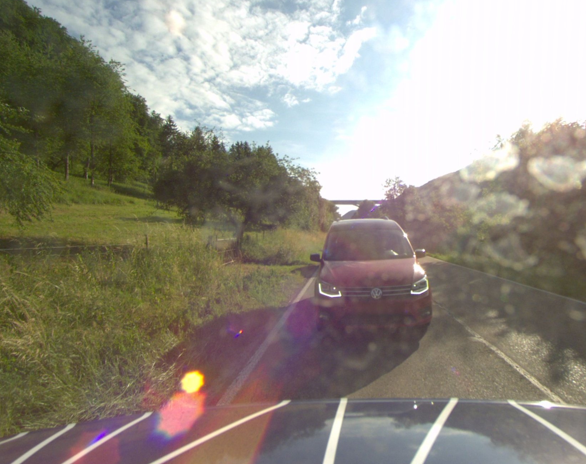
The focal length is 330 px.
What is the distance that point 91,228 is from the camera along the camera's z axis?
2375 centimetres

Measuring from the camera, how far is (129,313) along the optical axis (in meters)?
6.36

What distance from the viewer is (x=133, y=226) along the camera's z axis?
27.4 metres

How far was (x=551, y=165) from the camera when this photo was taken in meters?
12.0

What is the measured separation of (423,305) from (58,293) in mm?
5597

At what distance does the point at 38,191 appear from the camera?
7894mm

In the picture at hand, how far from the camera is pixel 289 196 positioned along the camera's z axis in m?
20.1

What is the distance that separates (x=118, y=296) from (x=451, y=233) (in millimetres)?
21101

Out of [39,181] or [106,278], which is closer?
[106,278]

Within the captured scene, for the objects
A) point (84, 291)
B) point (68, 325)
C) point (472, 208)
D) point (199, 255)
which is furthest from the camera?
point (472, 208)

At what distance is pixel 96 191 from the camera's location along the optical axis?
127 feet

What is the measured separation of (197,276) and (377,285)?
6556 millimetres

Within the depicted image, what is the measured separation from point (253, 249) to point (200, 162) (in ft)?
18.9

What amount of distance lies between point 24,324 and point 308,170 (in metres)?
15.8

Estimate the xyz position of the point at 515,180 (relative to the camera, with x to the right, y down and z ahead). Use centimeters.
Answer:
(1036, -238, 1366)

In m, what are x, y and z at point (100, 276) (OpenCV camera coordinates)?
(-3.45, 0.82, 6.68)

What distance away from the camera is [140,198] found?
4797 centimetres

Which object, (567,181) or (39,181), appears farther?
(567,181)

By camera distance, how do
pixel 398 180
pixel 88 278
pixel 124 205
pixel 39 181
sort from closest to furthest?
pixel 88 278
pixel 39 181
pixel 124 205
pixel 398 180

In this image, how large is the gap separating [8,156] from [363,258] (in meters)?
7.98

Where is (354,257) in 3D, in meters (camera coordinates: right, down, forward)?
(1.23, 0.50, 6.20)

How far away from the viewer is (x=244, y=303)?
298 inches

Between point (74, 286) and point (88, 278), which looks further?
point (88, 278)
